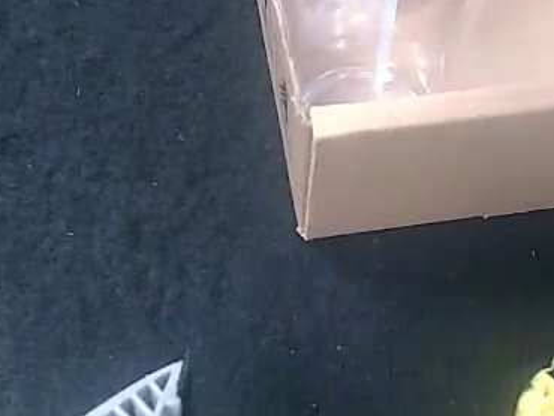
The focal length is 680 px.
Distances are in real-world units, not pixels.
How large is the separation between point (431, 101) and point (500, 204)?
5.4cm

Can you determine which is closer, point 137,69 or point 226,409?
point 226,409

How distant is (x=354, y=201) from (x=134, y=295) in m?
0.063

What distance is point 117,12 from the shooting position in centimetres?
22.0

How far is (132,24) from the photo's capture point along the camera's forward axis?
8.60 inches

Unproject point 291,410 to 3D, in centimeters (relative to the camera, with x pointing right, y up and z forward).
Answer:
(0.4, -5.0, 16.4)

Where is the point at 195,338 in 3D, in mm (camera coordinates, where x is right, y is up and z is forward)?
(-21, -34, 172)

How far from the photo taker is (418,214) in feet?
0.590

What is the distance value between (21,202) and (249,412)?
8.7 centimetres

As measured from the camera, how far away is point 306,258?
0.600 ft

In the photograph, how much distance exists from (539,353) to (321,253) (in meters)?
0.060

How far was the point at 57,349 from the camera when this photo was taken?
0.171 meters

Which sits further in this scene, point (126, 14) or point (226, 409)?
point (126, 14)

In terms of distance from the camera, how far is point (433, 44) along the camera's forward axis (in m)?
0.216

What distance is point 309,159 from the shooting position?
0.478ft

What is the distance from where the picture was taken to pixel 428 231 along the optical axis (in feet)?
0.611

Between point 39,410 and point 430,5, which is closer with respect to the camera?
point 39,410

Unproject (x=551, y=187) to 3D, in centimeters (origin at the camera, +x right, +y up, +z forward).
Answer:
(7.0, 0.5, 17.7)

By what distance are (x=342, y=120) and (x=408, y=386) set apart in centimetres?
7.1

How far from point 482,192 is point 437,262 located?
0.073 feet

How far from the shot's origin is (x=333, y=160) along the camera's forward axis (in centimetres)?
14.6
